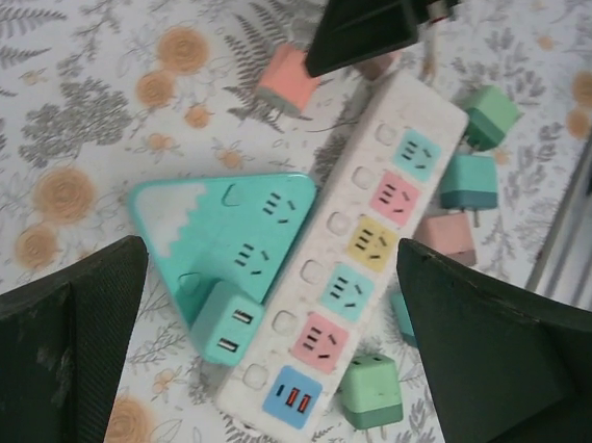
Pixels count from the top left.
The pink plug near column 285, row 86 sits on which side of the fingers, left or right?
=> Right.
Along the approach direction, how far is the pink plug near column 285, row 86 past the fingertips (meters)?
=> Roughly 0.188 meters.
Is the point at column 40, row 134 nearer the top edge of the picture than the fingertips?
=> Yes.
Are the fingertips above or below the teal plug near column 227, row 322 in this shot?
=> Above.
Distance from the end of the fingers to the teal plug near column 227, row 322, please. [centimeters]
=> Roughly 10.5 centimeters.
